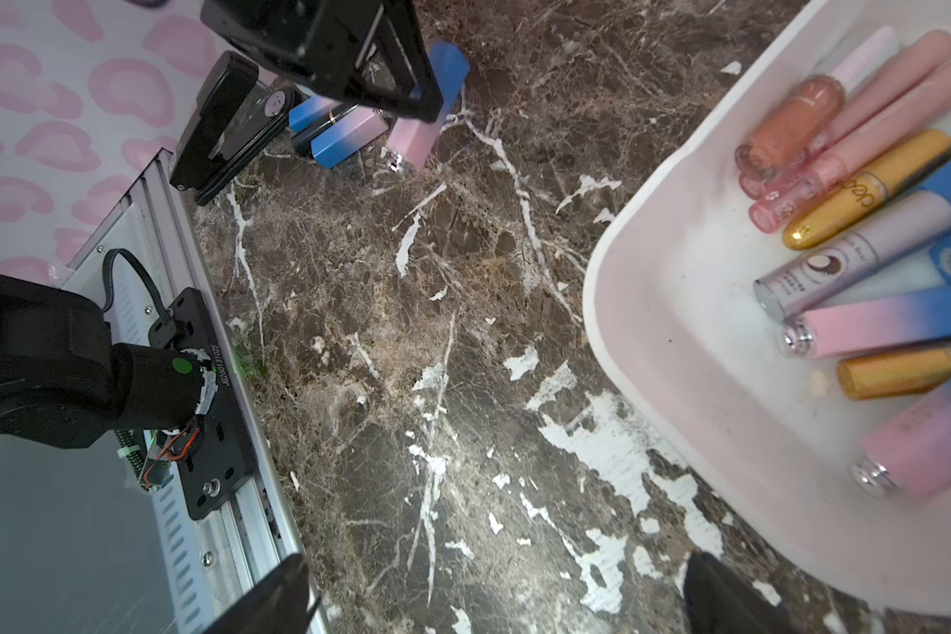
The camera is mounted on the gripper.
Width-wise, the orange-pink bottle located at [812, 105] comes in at 0.021m.
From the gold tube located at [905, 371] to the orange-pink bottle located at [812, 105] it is 0.118m.
